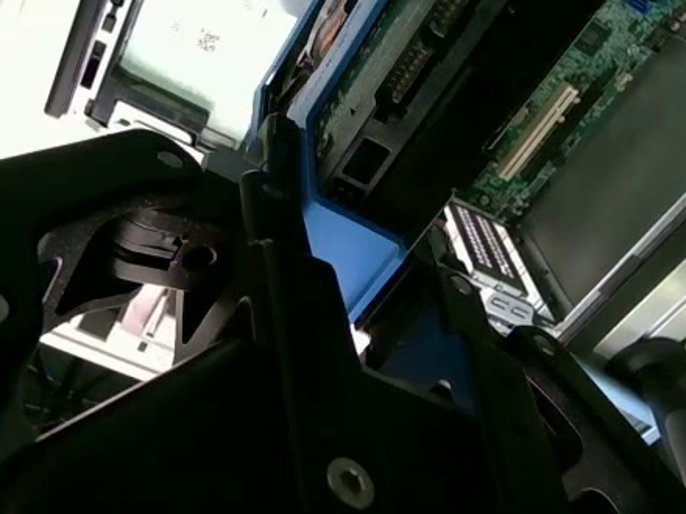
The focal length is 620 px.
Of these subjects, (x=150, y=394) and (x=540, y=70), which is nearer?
(x=150, y=394)

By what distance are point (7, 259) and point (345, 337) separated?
0.150ft

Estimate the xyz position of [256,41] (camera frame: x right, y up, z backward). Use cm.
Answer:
(-4.4, 10.9, -30.4)

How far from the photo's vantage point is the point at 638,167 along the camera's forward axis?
0.415 metres

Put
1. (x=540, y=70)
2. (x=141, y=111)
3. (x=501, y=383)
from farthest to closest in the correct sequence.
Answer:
(x=141, y=111), (x=540, y=70), (x=501, y=383)

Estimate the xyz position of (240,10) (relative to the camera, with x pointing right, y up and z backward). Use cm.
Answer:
(-5.0, 12.2, -29.5)

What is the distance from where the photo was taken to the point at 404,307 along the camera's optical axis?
0.440ft

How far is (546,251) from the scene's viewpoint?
47.6 cm

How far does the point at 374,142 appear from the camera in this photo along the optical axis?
5.19 inches

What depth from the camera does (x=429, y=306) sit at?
0.127 metres

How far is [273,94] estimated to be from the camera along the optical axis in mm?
207

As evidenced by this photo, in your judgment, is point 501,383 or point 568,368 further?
point 568,368

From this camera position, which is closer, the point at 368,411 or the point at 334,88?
the point at 368,411

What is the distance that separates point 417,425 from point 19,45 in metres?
0.481

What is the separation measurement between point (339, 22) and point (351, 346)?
11.6 cm

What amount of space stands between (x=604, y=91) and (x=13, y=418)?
19.28 inches

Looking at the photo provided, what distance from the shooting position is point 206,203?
11.0 cm

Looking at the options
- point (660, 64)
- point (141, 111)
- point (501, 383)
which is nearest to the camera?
point (501, 383)

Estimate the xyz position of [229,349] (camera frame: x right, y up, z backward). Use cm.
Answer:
(-1.5, -1.3, -8.4)

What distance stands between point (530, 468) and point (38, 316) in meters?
0.066

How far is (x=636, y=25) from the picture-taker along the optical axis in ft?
1.472

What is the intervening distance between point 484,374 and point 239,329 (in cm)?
3.9

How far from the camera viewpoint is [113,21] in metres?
0.282
